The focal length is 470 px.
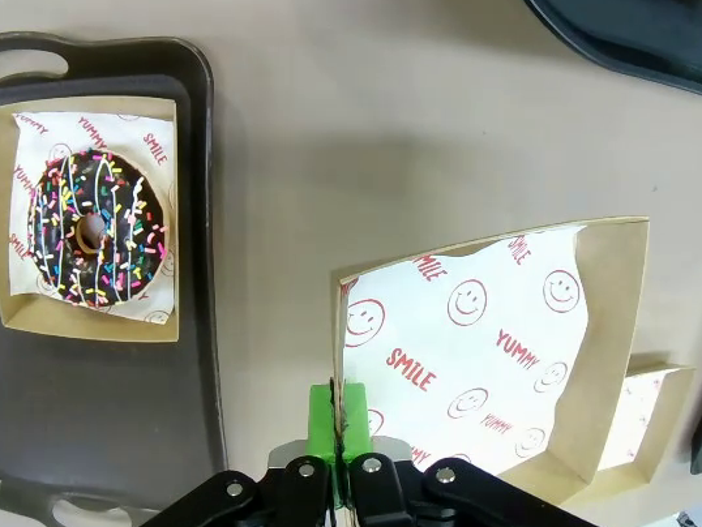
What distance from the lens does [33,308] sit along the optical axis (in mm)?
272

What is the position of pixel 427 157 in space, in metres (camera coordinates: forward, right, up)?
(0.303, 0.050, 0.070)

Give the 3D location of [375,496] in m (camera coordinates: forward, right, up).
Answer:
(0.089, 0.005, -0.048)

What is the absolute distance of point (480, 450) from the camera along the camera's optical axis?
19.4 cm

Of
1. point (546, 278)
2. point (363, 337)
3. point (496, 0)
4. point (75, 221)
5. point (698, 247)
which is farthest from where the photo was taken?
point (698, 247)

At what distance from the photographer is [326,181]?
300mm

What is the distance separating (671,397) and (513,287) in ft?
1.15

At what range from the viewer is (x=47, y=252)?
24.0 centimetres

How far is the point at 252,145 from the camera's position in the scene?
288mm

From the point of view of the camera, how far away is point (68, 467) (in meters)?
0.34

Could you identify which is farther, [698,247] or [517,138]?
[698,247]

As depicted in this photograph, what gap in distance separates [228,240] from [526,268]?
19.7 centimetres

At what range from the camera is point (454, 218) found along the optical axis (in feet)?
1.04

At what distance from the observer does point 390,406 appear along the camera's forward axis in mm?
167

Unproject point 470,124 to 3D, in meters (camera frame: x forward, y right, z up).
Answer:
(0.300, 0.080, 0.093)

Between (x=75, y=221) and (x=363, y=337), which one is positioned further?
(x=75, y=221)

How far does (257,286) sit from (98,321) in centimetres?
11.1

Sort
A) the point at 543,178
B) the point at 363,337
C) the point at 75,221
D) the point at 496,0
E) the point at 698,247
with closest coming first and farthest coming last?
1. the point at 363,337
2. the point at 75,221
3. the point at 496,0
4. the point at 543,178
5. the point at 698,247

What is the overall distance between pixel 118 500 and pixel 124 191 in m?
0.29

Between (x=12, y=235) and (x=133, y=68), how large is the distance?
13.5 cm

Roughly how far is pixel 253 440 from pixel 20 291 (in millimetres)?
209

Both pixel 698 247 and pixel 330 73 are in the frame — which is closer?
pixel 330 73

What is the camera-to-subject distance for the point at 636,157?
321mm
